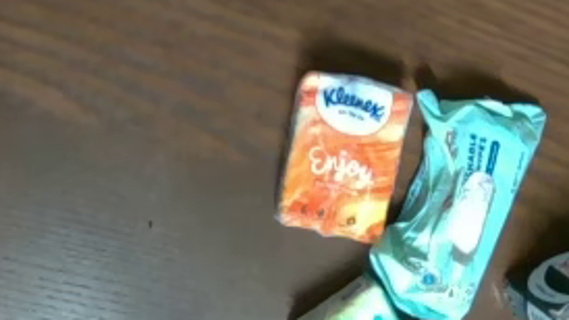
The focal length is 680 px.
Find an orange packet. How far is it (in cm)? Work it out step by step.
Pixel: (354, 111)
Edges: (324, 233), (359, 77)
Apparent size = √((359 − 324)² + (233 − 77)²) = 160 px
Actual size ≈ 7.5 cm
Distance from the camera = focal length × actual size / apparent size = 680 × 7.5 / 160 = 31.9 cm
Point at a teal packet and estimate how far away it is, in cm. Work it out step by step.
Pixel: (432, 252)
Edges: (419, 317), (484, 100)
Apparent size = √((484 − 419)² + (317 − 100)²) = 227 px
Actual size ≈ 11.0 cm
Distance from the camera = focal length × actual size / apparent size = 680 × 11.0 / 227 = 33.0 cm
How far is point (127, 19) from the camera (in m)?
0.315
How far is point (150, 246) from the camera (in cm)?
33.6
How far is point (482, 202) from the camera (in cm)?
32.6
